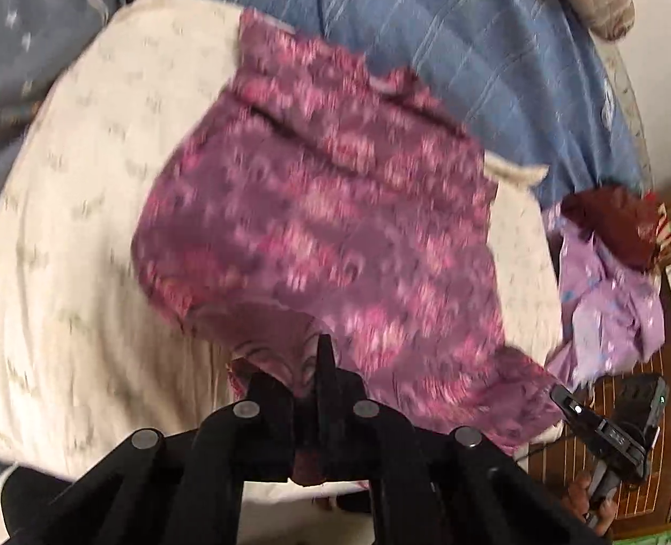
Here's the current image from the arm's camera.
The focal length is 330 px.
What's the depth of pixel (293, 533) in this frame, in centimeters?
About 56.6 cm
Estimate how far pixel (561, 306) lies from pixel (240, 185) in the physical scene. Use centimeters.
About 63.8 cm
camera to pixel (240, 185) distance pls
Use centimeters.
About 23.6 cm
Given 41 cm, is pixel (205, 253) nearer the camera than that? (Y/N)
Y
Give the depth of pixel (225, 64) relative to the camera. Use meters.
About 0.276 m
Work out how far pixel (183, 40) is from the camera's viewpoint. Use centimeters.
About 25.9 cm
